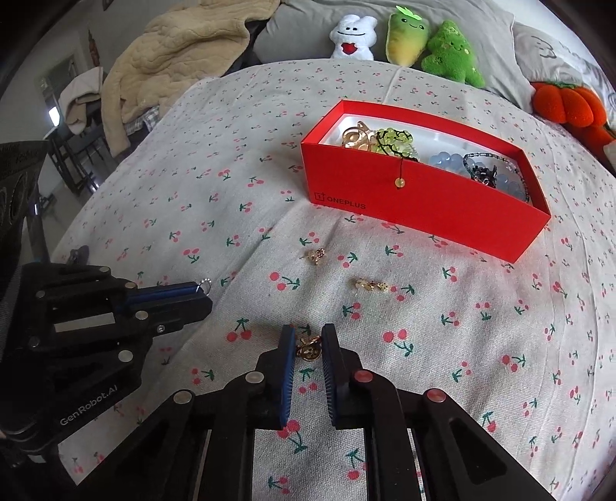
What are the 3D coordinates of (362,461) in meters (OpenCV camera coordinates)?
(0.025, 0.089, 0.083)

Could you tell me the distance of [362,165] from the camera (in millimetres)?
135

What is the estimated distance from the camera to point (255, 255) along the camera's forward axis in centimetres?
15.7

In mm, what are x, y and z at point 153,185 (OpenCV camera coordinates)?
(-189, -104, 230)

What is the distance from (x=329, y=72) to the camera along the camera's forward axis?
32.2 cm

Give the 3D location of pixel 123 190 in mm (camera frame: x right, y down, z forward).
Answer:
(-274, -118, 254)

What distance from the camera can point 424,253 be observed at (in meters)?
0.144

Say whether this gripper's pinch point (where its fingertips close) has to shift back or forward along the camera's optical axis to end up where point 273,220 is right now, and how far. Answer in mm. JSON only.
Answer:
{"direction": "forward", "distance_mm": 42}

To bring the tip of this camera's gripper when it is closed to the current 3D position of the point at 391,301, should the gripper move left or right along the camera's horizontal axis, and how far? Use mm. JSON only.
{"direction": "right", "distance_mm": 46}

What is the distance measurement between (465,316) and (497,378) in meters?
0.044

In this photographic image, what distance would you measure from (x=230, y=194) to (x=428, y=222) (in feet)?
0.524

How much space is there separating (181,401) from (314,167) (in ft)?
0.507

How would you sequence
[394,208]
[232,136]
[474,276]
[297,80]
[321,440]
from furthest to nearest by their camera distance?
[297,80], [232,136], [394,208], [474,276], [321,440]

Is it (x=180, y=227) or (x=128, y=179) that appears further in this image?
(x=128, y=179)

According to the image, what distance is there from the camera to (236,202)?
183 mm

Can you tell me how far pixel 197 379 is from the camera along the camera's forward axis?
0.364 feet

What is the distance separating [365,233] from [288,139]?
154mm

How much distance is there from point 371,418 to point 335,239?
0.119 m

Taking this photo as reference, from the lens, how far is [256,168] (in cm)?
20.5

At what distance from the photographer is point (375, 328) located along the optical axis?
124 millimetres

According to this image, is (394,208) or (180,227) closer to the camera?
(394,208)

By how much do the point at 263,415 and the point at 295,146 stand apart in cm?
23.6

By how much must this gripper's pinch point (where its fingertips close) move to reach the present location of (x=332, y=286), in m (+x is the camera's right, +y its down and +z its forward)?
(0.013, -0.027, 0.012)

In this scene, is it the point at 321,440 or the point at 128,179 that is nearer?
the point at 321,440

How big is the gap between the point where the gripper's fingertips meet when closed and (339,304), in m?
0.025

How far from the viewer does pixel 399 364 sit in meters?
0.111

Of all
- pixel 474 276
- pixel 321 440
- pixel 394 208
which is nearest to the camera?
pixel 321 440
